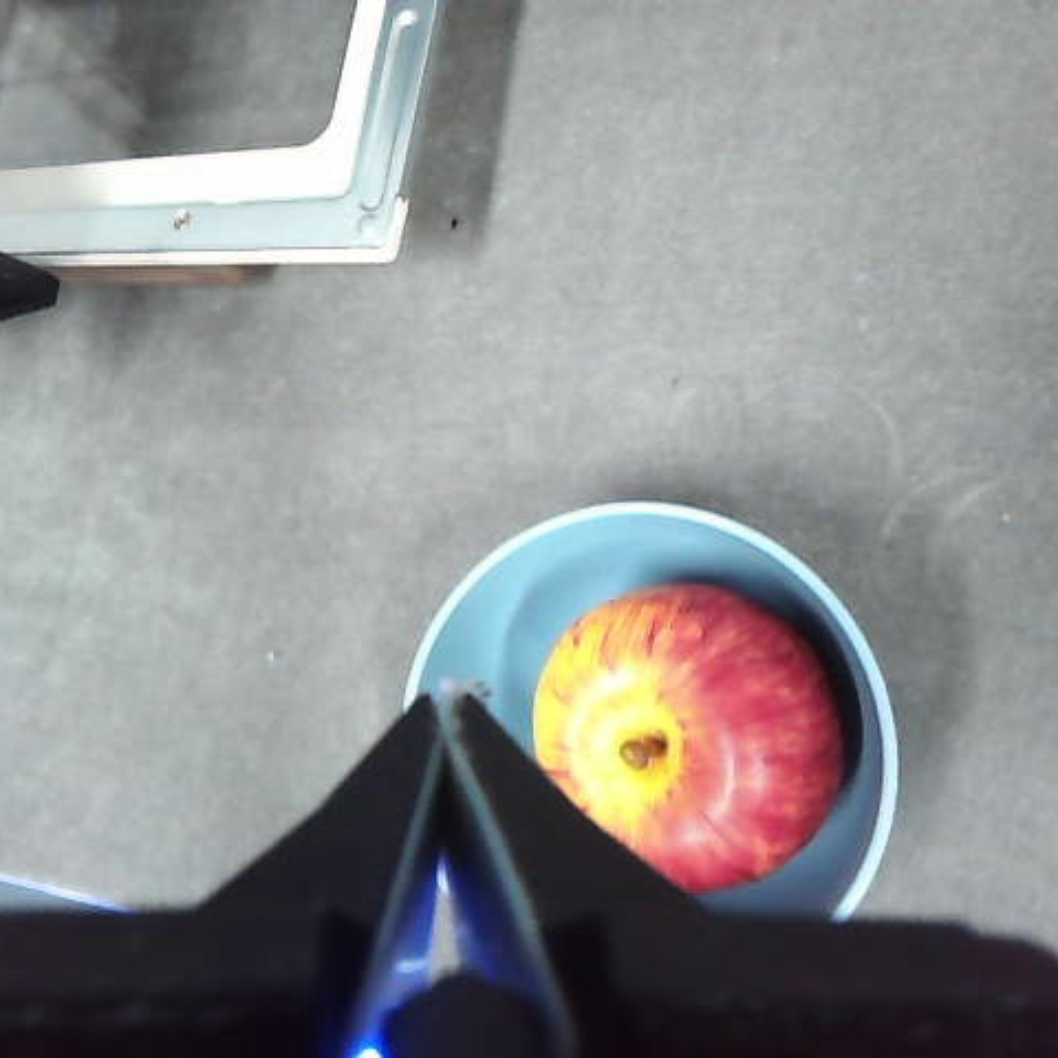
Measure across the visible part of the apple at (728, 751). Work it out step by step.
True span ≈ 7.1 cm
Edges: (569, 629), (821, 822)
Span in pixels = √((821 - 569)² + (822 - 629)²) = 317 px
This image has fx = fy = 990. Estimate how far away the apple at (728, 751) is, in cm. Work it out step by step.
Depth = focal length · true span / span in pixels = 990 · 7.1 / 317 = 22.2 cm
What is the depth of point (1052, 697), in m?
0.26
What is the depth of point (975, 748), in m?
0.26
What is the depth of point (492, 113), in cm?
36.4
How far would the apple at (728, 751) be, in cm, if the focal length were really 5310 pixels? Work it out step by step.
Depth = focal length · true span / span in pixels = 5310 · 7.1 / 317 = 118.9 cm
